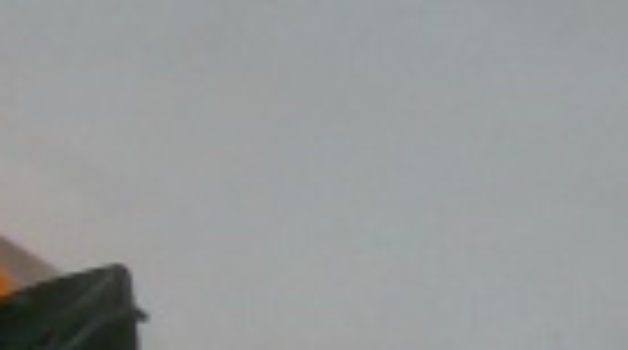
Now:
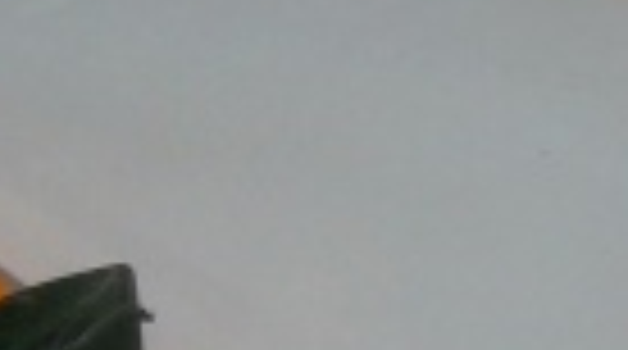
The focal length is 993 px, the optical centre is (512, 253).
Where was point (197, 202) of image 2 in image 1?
[90, 93]
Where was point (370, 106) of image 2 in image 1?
[268, 5]
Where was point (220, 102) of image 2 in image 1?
[113, 2]
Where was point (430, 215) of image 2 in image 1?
[328, 102]
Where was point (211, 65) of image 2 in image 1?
out of view
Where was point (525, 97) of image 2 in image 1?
out of view
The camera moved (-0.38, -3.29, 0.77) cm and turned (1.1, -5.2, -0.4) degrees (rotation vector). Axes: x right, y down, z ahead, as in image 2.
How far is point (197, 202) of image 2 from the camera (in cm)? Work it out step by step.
Same point in image 1: (90, 93)
Lens distortion: small
With the camera's turn undone = (90, 93) rotated by (-1.1, 5.2, 0.4) degrees = (195, 115)
Shift in y = 115 − 202 = -87 px
Pixels from centre = 115 − 253 = -138 px
Depth = (focal length × move down − pixels from centre × move ahead) ÷ shift = (993 × (-3.29) − (-138) × 0.77) ÷ (-87) = (-3266.97 − (-106.26)) ÷ (-87) = -3160.71 ÷ (-87) = 36.3 cm
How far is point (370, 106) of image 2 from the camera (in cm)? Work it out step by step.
Same point in image 1: (268, 5)
Lens distortion: small
With the camera's turn undone = (268, 5) rotated by (-1.1, 5.2, 0.4) degrees = (364, 28)
Shift in y = 28 − 106 = -78 px
Pixels from centre = 28 − 253 = -225 px
Depth = (focal length × move down − pixels from centre × move ahead) ÷ shift = (993 × (-3.29) − (-225) × 0.77) ÷ (-78) = (-3266.97 − (-173.25)) ÷ (-78) = -3093.72 ÷ (-78) = 39.7 cm
